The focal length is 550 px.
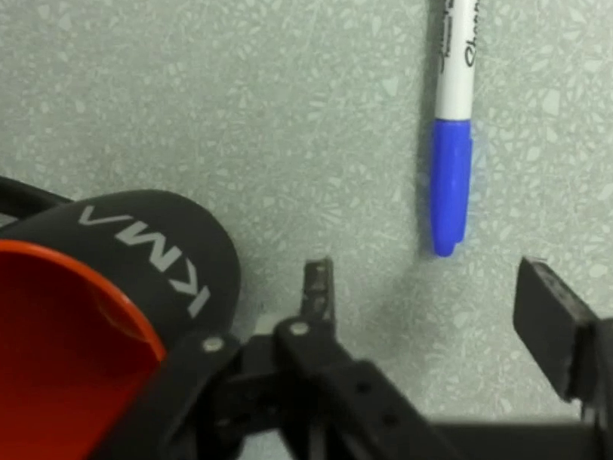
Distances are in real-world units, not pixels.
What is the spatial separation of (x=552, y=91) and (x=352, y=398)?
144mm

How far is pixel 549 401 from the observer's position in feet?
0.737

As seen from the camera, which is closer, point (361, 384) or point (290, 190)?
point (361, 384)

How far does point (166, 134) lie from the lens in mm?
223

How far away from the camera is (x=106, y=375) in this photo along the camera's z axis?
229 mm

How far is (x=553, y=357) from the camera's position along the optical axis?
140 mm

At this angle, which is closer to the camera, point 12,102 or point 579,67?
point 579,67

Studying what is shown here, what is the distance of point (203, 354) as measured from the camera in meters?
0.112

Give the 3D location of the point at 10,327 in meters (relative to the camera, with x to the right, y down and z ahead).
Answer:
(-0.108, 0.036, 0.205)

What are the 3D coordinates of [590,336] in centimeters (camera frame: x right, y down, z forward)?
(6.4, 2.4, 12.4)

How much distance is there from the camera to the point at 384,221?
216mm

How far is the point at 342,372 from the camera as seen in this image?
0.100m

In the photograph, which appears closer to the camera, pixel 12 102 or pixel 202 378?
pixel 202 378

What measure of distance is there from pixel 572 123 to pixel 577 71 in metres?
0.017

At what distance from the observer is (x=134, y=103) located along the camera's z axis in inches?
8.75

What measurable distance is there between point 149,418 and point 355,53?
0.147 meters

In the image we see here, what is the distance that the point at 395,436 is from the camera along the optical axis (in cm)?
8.3

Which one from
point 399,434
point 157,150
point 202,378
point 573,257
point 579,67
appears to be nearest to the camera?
point 399,434

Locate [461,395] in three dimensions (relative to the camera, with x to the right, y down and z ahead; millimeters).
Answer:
(65, 70, 232)

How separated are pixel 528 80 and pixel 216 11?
114 millimetres

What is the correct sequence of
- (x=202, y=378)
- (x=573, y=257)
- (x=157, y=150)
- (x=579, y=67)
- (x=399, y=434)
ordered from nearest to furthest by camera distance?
(x=399, y=434) → (x=202, y=378) → (x=579, y=67) → (x=573, y=257) → (x=157, y=150)

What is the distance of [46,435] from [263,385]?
122mm

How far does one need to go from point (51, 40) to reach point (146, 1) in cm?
4.4
